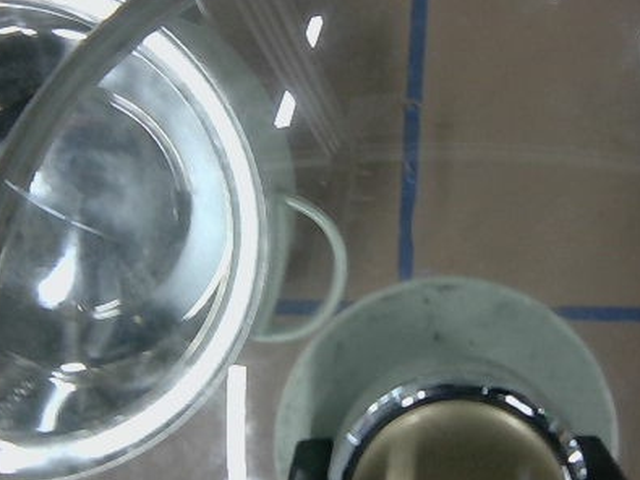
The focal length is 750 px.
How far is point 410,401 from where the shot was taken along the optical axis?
130 millimetres

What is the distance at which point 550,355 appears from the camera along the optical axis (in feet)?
0.491

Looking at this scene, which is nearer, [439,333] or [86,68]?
[439,333]

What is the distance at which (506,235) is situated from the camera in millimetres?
462

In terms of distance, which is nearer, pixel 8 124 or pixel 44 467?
pixel 44 467

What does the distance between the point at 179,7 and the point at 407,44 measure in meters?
0.264

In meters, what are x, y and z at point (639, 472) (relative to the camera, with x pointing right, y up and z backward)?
(0.213, -0.156, -0.489)

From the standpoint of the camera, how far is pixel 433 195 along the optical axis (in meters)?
0.460

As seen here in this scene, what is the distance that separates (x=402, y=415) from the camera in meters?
0.129

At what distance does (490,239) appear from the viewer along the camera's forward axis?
46.4cm

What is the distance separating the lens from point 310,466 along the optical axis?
145 millimetres

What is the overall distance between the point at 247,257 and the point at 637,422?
0.308m

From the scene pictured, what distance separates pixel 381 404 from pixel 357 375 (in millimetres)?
14

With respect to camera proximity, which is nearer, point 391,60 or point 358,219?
point 391,60

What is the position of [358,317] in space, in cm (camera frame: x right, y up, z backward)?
(0.8, -1.5, -14.8)

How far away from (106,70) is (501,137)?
0.987 ft

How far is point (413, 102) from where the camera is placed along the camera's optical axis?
1.476 feet

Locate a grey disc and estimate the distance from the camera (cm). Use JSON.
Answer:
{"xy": [438, 330], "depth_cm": 14.6}
